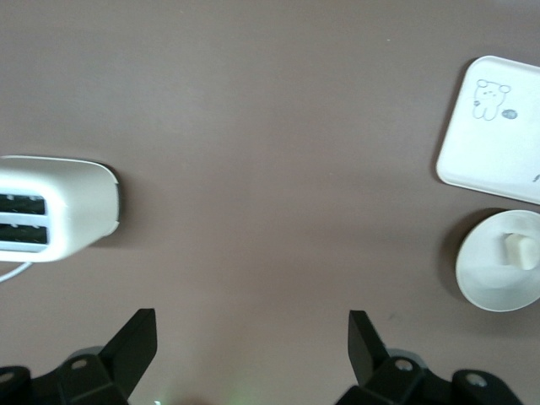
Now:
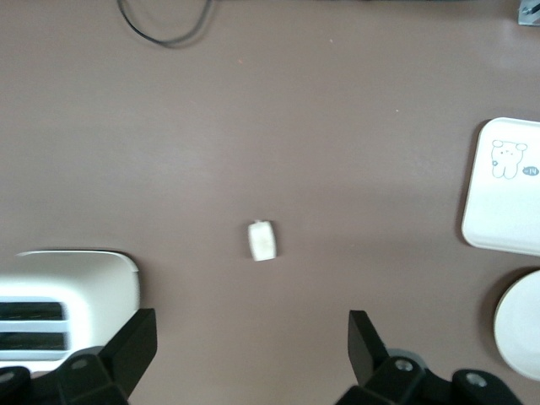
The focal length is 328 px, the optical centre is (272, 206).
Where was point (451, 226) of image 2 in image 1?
[427, 162]
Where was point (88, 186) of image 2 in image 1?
[70, 94]
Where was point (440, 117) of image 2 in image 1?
[430, 51]
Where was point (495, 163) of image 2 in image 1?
[477, 103]
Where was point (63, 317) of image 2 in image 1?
[46, 212]
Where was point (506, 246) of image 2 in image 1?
[475, 186]
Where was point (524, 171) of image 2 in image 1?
[503, 114]
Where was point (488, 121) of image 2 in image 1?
[476, 58]
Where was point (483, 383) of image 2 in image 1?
on the gripper
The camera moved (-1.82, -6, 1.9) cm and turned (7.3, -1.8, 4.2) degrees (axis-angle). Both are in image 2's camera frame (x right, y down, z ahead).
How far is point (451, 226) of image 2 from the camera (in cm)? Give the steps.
Same point in image 1: (427, 162)
Lens distortion: small
With the camera's turn undone = (427, 162) rotated by (-7.3, 1.8, -4.2) degrees = (436, 192)
Disparity in y = 192 - 226 = -34 px
Pixels from centre = 192 - 206 = -14 px
Depth = (focal length × move down - pixels from centre × move ahead) / disparity = (328 × (-6) - (-14) × 1.9) / (-34) = (-1968 - (-26.6)) / (-34) = -1941.4 / (-34) = 57.1 cm
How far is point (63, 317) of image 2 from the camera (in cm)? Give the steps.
Same point in image 1: (46, 212)
Lens distortion: small
With the camera's turn undone = (46, 212) rotated by (-7.3, 1.8, -4.2) degrees = (61, 270)
Disparity in y = 270 - 317 = -47 px
Pixels from centre = 270 - 206 = 64 px
Depth = (focal length × move down - pixels from centre × move ahead) / disparity = (328 × (-6) - 64 × 1.9) / (-47) = (-1968 - 121.6) / (-47) = -2089.6 / (-47) = 44.5 cm
